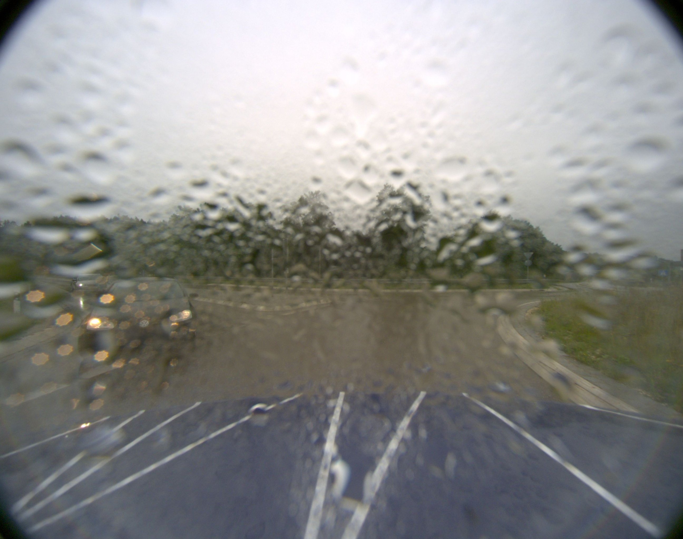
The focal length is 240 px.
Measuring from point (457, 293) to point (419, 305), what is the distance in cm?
805

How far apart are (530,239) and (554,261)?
1457 inches

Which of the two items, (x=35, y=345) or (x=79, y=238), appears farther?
(x=79, y=238)

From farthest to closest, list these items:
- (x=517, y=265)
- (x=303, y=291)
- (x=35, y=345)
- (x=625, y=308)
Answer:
(x=517, y=265) → (x=303, y=291) → (x=625, y=308) → (x=35, y=345)

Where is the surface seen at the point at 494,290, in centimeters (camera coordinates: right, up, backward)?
(1239, -150, -1961)

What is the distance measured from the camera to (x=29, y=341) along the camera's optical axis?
567 centimetres

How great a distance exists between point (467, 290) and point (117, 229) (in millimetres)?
68619

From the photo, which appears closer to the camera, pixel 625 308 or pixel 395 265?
pixel 625 308

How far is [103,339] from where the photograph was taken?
13.6ft

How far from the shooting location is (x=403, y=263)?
2770 centimetres

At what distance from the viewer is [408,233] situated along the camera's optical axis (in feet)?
81.8

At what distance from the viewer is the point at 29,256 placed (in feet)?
254

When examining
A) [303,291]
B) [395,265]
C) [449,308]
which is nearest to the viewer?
[449,308]

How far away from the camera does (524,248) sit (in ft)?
145

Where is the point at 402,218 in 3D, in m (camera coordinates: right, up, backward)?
(7.32, 6.68, -29.56)

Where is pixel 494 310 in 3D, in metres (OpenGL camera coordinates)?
(6.48, -1.64, -10.20)

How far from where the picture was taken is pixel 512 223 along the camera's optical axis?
4240 centimetres

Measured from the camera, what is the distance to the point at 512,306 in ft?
37.1

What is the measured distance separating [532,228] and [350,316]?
184ft

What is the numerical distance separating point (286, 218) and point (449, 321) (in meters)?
26.2

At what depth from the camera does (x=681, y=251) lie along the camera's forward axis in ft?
62.5

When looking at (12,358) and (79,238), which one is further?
(79,238)

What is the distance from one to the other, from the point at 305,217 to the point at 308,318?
29.2 m
